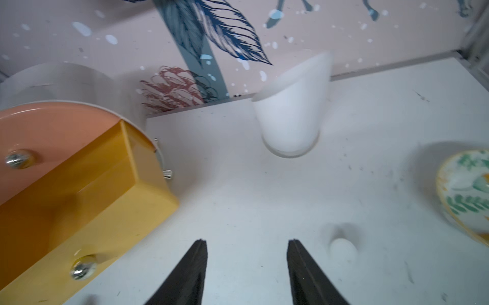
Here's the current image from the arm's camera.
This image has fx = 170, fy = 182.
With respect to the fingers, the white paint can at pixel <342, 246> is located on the right.
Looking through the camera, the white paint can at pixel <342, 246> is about 8.8 inches away.
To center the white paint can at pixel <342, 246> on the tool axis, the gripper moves 4.9 inches right and 4.6 inches down.
